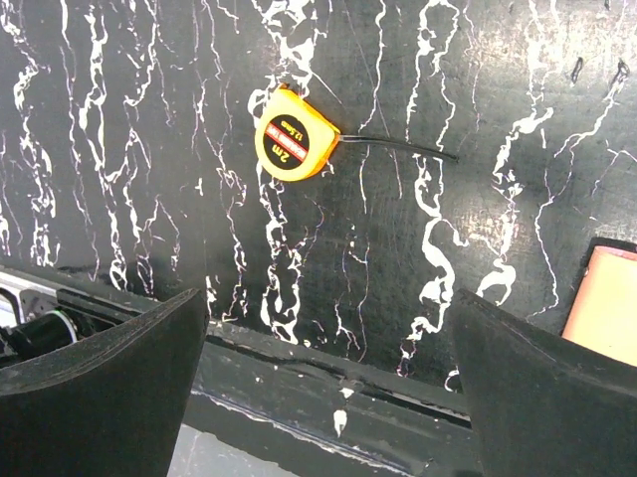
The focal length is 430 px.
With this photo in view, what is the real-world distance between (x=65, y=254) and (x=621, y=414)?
0.58 meters

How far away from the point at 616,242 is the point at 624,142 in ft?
0.19

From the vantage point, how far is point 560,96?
9.59 inches

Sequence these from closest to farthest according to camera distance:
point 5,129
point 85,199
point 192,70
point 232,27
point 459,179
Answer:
point 459,179, point 232,27, point 192,70, point 85,199, point 5,129

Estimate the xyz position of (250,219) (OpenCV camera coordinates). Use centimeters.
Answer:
(-5.8, -1.7, 37.4)

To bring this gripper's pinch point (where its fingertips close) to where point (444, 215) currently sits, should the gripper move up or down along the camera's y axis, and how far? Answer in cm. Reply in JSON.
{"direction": "up", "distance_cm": 3.7}

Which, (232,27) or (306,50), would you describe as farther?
(232,27)

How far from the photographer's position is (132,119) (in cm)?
40.9

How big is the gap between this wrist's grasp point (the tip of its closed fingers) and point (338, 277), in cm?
19.9

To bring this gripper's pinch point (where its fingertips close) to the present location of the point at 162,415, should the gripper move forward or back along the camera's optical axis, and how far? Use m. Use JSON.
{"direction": "back", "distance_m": 0.037}

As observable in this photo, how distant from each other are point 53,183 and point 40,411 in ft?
1.67

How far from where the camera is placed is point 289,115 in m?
0.31

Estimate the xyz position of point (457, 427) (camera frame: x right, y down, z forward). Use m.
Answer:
(0.110, 0.150, 0.335)

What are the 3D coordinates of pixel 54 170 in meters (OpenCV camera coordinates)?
(-0.295, -0.076, 0.488)

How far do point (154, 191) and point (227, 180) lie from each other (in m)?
0.09

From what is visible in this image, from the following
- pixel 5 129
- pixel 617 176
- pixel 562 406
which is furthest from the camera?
pixel 5 129

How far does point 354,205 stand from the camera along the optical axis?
1.063 feet

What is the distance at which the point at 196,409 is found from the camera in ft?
1.57

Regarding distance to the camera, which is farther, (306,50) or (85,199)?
(85,199)

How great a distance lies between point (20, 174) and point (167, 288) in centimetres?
25.0

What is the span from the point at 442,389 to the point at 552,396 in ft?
0.89

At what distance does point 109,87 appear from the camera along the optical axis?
41.3cm

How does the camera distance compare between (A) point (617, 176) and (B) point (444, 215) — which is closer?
(A) point (617, 176)

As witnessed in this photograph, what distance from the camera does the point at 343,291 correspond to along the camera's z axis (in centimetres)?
34.8

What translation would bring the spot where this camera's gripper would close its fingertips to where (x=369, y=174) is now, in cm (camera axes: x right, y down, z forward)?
(3.5, -6.7, 16.3)

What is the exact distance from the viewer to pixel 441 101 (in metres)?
0.28

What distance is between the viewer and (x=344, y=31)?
29.3 centimetres
